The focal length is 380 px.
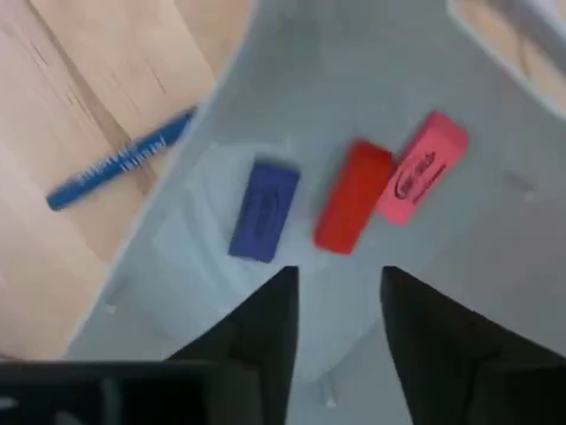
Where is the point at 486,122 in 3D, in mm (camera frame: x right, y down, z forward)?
(92, -41, 165)

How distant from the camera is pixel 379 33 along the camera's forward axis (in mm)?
151

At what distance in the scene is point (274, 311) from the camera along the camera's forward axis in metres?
0.076

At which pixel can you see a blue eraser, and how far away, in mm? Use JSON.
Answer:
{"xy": [263, 209], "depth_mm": 173}

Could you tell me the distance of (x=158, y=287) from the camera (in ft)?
0.644

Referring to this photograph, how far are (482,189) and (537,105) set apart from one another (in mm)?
44

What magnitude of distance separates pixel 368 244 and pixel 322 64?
0.287 ft

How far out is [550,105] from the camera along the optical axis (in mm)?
163

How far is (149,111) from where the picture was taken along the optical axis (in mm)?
163

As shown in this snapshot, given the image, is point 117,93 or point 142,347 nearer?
point 117,93

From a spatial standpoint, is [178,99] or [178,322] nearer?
[178,99]

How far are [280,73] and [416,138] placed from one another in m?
0.066

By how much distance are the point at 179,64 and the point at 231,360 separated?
13.2 centimetres

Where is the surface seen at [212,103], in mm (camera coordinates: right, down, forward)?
(-29, -46, 162)

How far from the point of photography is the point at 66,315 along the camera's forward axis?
0.204 metres

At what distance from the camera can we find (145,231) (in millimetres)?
184

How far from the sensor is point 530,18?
0.149 meters

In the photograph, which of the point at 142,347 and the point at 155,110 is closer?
the point at 155,110
